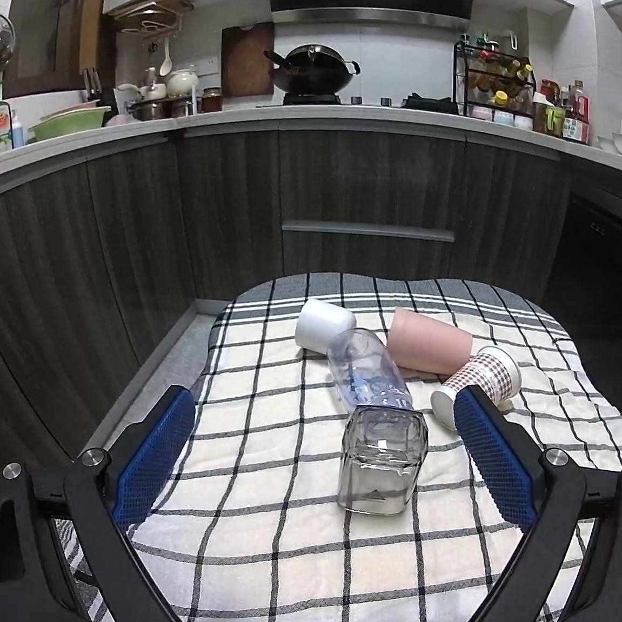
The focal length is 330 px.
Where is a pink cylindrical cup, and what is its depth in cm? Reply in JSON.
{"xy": [428, 342], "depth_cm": 38.6}
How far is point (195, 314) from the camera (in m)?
1.34
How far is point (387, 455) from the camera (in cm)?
21.7
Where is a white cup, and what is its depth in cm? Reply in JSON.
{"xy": [322, 326], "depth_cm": 41.3}
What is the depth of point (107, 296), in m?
0.78
